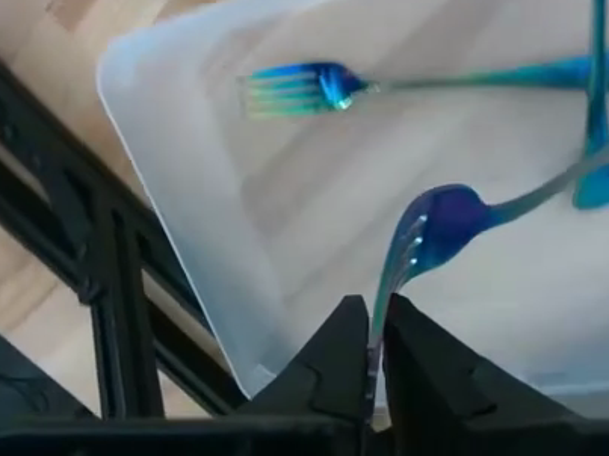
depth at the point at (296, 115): 25 cm
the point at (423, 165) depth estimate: 24 cm
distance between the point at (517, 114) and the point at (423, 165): 5 cm
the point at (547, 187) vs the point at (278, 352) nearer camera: the point at (547, 187)
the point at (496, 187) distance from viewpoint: 24 cm
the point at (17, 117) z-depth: 27 cm
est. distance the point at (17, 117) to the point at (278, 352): 20 cm
